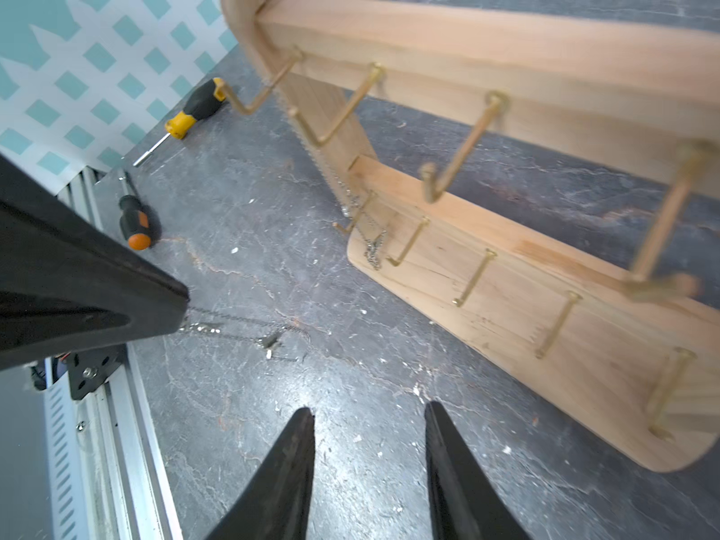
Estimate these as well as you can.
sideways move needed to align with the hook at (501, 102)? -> The off-center distance of the hook at (501, 102) from the gripper centerline is 3.3 cm to the right.
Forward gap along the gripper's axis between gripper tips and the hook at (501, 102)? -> The gripper's remaining advance to be level with the hook at (501, 102) is 2.3 cm.
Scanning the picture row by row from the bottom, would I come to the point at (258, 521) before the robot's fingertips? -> Yes.
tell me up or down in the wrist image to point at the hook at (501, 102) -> For the jaws to point directly at the hook at (501, 102), the camera frame direction is up.
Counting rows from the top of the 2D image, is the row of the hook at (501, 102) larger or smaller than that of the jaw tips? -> The row number is smaller for the hook at (501, 102).
